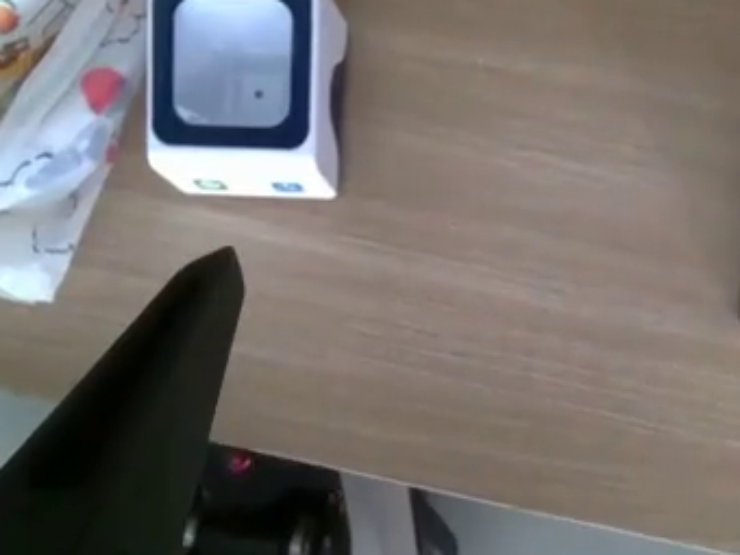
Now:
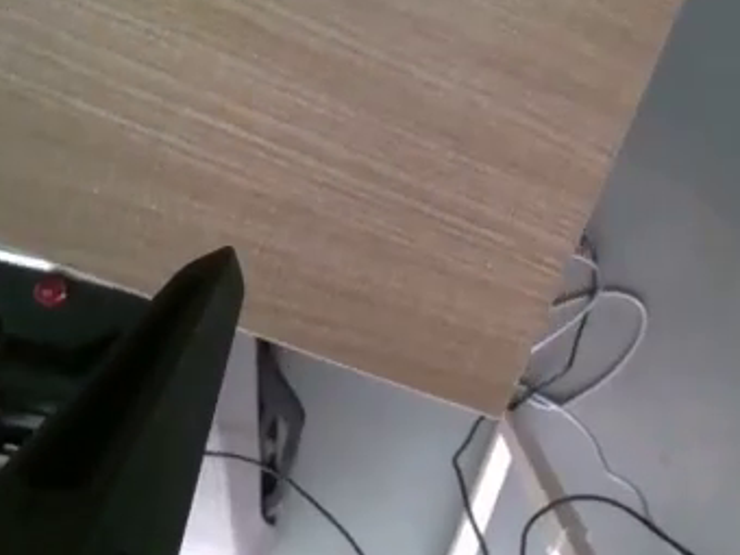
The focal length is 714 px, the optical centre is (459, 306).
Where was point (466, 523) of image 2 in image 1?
out of view
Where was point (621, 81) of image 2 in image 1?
out of view
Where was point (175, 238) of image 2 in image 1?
out of view
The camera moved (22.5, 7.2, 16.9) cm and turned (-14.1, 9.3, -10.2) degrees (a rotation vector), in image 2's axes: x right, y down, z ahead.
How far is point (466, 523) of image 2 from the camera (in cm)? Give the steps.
In image 1: out of view, so can't triangulate
Estimated depth: about 112.8 cm
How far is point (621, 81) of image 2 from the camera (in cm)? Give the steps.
In image 1: out of view, so can't triangulate
Estimated depth: about 29.7 cm
